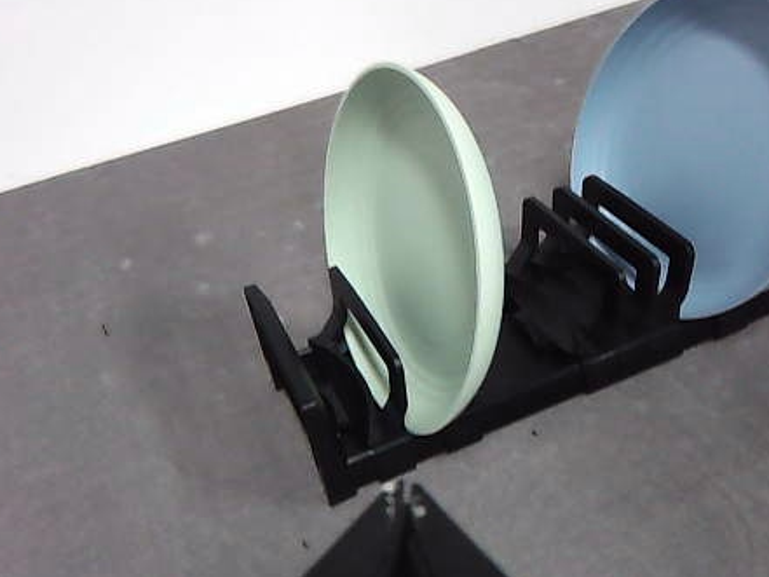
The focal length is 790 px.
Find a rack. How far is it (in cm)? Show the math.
Location: (590, 323)
Edge pixels: (566, 189), (626, 375)
Apparent size = √((626 - 566)² + (375 - 189)²) = 195 px
Real size ≈ 12.4 cm
Depth = focal length × real size / apparent size = 790 × 12.4 / 195 = 50.2 cm
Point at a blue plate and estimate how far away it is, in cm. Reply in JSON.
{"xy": [714, 119], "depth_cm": 49.6}
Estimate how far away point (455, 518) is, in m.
0.42
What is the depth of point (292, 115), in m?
0.80
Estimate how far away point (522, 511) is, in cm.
42.0
